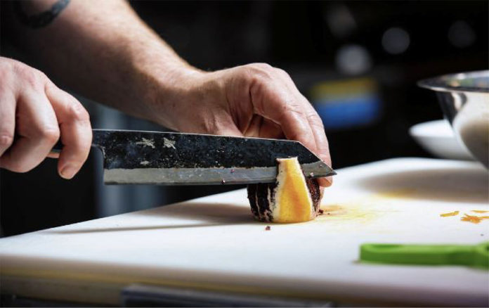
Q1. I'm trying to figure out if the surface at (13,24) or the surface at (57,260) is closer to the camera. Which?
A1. The surface at (57,260).

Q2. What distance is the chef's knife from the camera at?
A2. 0.990 meters.

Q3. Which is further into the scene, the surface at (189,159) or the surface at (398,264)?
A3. The surface at (189,159).

